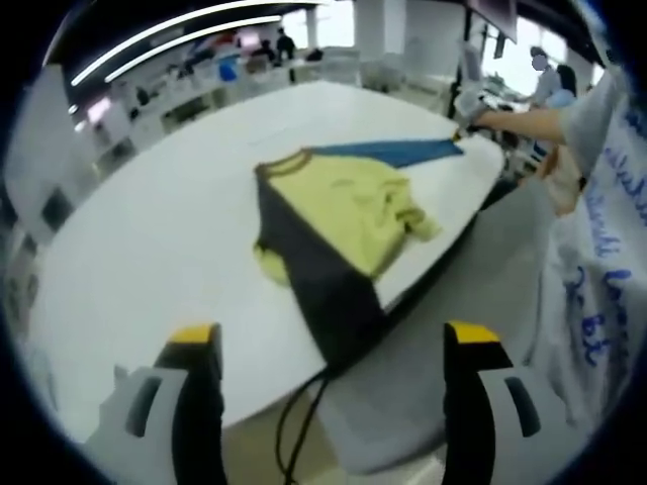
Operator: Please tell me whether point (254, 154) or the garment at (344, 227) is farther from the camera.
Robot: Point (254, 154) is further away.
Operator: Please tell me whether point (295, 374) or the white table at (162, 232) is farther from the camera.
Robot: The white table at (162, 232) is further away.
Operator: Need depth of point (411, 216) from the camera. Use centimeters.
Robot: I'd estimate 32.8 cm.
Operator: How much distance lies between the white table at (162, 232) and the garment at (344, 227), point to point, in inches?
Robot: About 15.2 in, straight-line.
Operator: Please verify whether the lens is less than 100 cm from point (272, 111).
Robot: yes
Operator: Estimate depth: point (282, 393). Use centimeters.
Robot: About 20.0 cm from the camera.
